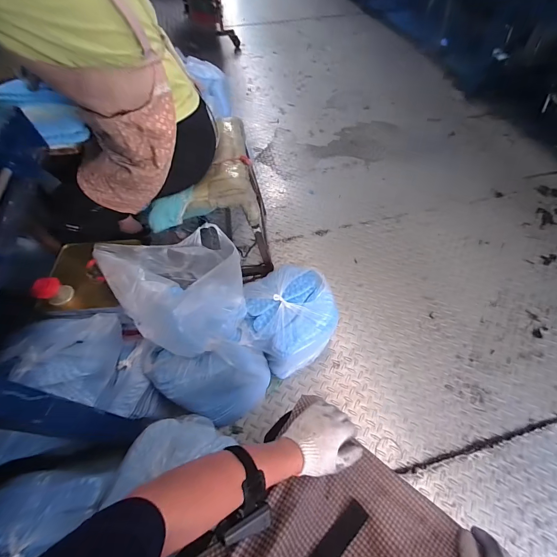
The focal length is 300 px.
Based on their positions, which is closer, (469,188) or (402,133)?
(469,188)

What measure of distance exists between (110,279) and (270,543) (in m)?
0.662

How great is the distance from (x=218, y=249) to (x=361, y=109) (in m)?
1.711

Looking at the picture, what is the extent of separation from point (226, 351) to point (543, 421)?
104.4cm

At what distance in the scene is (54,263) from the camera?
949 mm

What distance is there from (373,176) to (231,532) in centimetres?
162.8

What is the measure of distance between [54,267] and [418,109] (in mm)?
2215

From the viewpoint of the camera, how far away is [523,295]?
3.854 ft

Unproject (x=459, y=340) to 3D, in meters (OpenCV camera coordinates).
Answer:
(0.694, 0.235, 1.086)

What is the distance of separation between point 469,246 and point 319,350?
2.934ft

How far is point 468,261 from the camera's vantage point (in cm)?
127.6

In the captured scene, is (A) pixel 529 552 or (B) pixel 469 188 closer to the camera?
(A) pixel 529 552

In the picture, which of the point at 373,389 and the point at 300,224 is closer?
the point at 373,389

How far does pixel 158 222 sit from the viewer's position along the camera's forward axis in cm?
84.2

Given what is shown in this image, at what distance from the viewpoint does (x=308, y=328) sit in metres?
0.899

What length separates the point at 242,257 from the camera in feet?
4.379

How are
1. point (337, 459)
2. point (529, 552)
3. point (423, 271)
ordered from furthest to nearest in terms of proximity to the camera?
point (423, 271), point (529, 552), point (337, 459)

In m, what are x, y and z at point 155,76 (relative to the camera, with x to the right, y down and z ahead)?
(-0.260, -0.436, 0.661)

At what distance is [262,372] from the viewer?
3.099 ft

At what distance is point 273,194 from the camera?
1.570 metres

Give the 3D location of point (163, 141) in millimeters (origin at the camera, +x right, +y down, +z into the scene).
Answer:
(-260, -315, 706)

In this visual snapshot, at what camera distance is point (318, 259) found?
1312 millimetres

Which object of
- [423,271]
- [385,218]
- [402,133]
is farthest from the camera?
[402,133]
